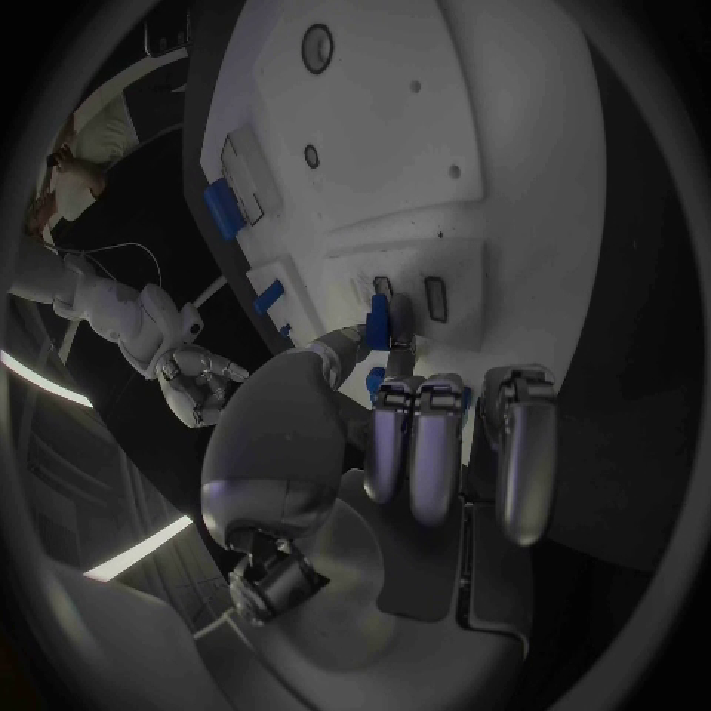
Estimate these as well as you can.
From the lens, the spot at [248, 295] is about 44.7 centimeters away.
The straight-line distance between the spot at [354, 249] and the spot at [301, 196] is 5.9 centimeters.
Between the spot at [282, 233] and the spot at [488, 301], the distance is 18.8 centimeters.
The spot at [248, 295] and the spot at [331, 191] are 43.0 centimeters apart.
